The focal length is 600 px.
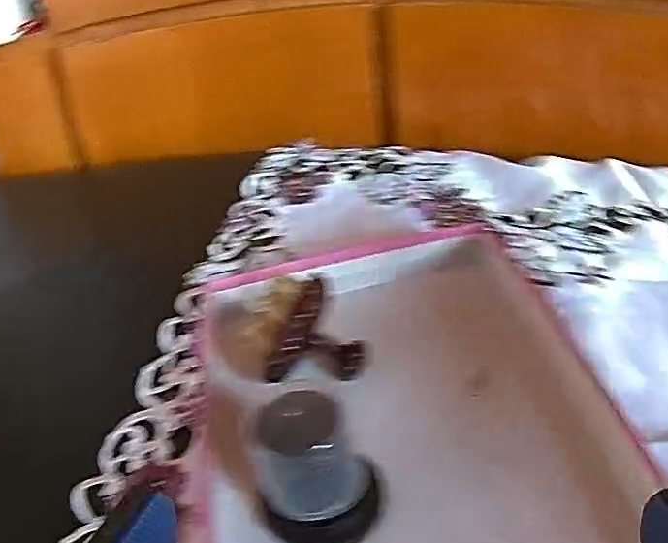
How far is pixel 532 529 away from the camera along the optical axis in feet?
0.776

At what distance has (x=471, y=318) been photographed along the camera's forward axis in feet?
1.162

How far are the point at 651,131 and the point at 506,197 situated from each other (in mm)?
208

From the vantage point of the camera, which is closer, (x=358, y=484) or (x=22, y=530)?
(x=358, y=484)

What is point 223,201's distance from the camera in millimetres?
543

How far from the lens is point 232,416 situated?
31.7cm

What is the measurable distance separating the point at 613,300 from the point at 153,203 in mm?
424

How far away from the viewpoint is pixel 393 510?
0.257 meters

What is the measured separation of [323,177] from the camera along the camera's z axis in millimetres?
535

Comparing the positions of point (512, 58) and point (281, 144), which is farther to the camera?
point (281, 144)

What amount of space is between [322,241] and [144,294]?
0.464 feet

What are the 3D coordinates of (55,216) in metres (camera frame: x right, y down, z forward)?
(-0.298, -0.062, 0.588)

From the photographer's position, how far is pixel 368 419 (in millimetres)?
304

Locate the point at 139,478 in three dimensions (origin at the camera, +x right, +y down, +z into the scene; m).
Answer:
(-0.108, 0.109, 0.296)

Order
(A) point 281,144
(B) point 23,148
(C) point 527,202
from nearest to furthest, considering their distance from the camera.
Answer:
(C) point 527,202 < (A) point 281,144 < (B) point 23,148

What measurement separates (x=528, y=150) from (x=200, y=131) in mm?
360

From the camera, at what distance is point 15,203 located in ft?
2.113

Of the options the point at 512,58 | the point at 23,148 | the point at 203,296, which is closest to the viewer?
the point at 203,296

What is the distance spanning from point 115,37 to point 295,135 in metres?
0.238

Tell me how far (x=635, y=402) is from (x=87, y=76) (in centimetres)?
64.8

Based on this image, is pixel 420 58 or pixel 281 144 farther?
pixel 281 144

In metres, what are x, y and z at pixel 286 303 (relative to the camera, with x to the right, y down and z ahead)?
(-0.025, 0.016, 0.310)

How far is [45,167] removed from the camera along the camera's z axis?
73.4cm
